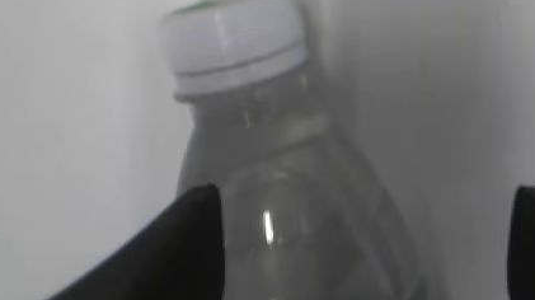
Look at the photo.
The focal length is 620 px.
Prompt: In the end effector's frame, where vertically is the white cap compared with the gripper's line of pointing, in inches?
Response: 0.9 up

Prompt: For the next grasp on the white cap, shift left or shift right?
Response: left

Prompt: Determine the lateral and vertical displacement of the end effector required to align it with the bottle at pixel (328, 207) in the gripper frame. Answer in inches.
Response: 0.3 left, 0.8 down

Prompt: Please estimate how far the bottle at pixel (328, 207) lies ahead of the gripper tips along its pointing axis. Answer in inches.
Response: 1.5

